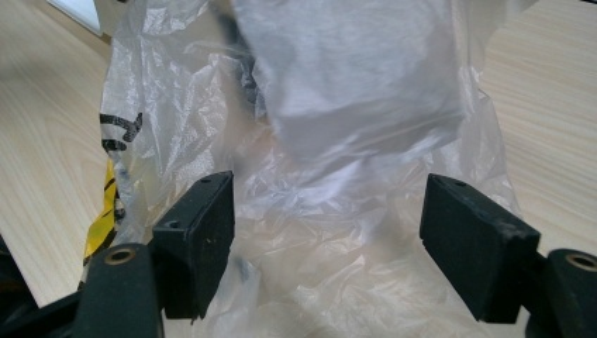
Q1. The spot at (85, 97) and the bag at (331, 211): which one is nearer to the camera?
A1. the bag at (331, 211)

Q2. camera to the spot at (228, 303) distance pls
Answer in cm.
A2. ~17.3cm

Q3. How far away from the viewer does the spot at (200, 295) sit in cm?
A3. ~6.9cm

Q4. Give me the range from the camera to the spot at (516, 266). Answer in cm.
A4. ~6.7cm

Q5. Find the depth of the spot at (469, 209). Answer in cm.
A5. ~7.9cm

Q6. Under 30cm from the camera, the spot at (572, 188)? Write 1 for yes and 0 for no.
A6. 1

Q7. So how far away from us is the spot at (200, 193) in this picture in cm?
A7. ~8.2cm

